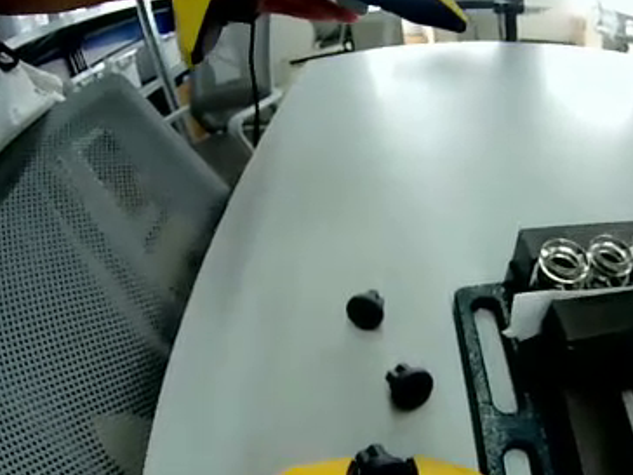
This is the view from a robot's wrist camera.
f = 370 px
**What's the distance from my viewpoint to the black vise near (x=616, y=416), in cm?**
8.3

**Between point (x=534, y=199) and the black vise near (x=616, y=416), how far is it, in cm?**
16.6

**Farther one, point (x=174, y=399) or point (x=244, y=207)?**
point (x=244, y=207)

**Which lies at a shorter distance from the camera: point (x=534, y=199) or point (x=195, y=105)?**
point (x=534, y=199)

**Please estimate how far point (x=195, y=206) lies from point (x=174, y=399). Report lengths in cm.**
17.1

